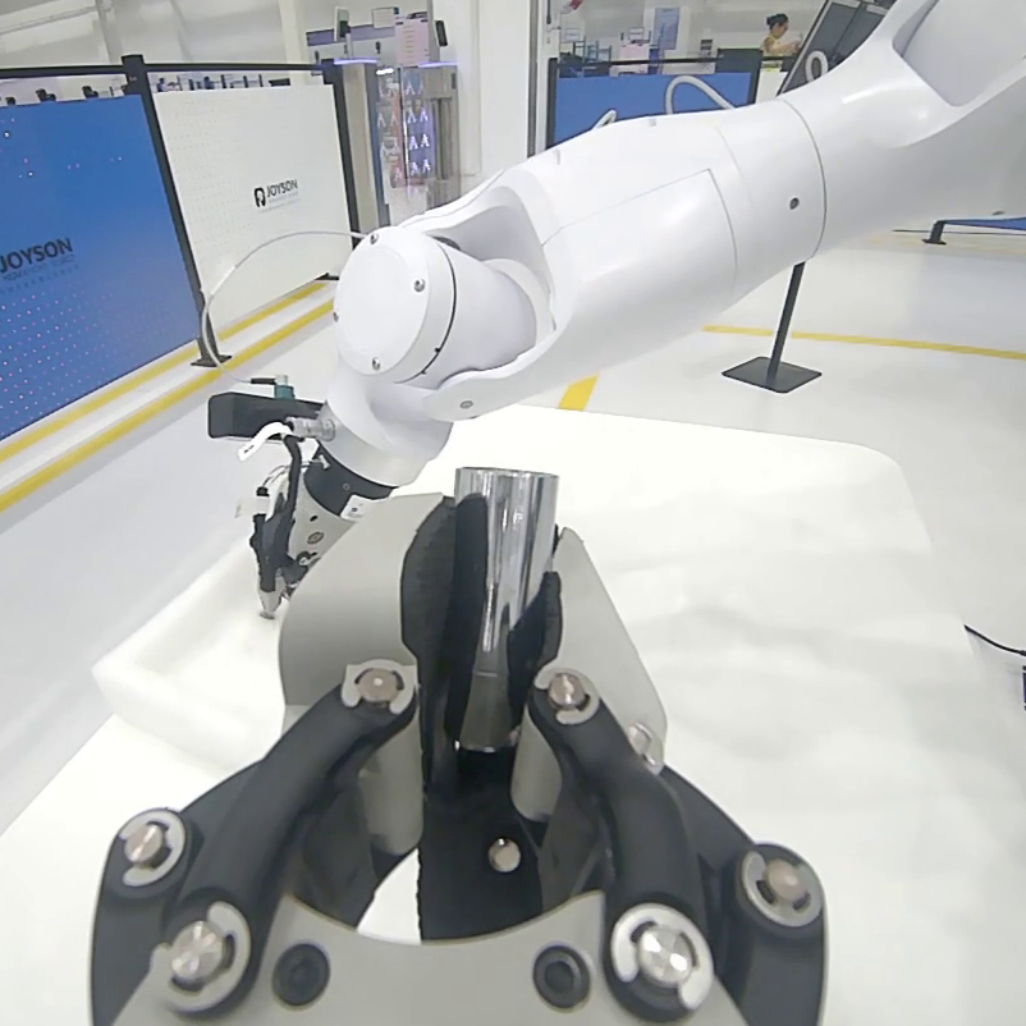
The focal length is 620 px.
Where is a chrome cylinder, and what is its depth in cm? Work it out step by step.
Position in the image: (517, 499)
Edge pixels: (505, 470), (505, 746)
Span in pixels = 746 - 470 = 276 px
Real span ~ 5.1 cm
Depth = focal length * real span / span in pixels = 620 * 5.1 / 276 = 11.5 cm
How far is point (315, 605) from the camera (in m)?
0.098
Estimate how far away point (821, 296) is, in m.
3.209
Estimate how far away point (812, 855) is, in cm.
34.1
